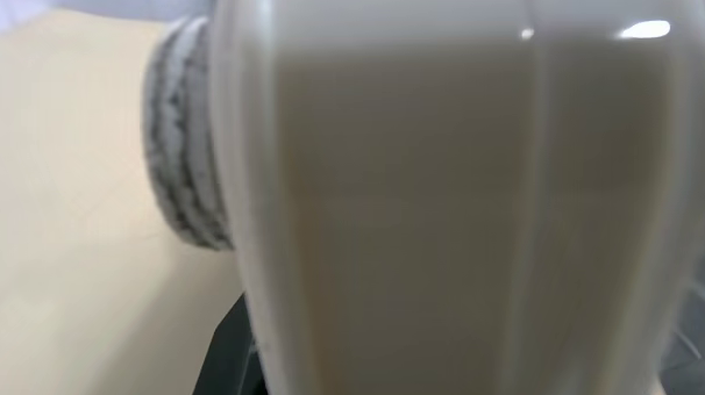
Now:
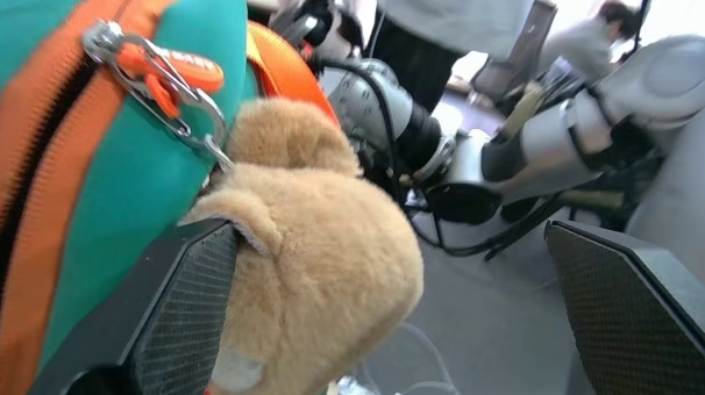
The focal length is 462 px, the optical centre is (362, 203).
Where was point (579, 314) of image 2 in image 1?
on the gripper
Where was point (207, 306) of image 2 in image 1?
on the gripper
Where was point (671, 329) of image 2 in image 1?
on the gripper
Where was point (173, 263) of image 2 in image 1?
on the gripper
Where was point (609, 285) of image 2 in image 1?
on the gripper
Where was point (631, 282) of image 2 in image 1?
on the gripper
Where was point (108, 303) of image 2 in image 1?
on the gripper
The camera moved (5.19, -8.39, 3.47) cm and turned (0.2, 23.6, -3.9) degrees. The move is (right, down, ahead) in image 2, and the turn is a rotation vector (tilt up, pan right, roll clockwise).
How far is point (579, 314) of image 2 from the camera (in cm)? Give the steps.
Same point in image 1: it moves with the camera, so can't triangulate
Depth by eye ≈ 9.1 cm
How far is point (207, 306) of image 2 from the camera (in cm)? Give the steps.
Same point in image 1: it moves with the camera, so can't triangulate
Depth by eye ≈ 8.4 cm
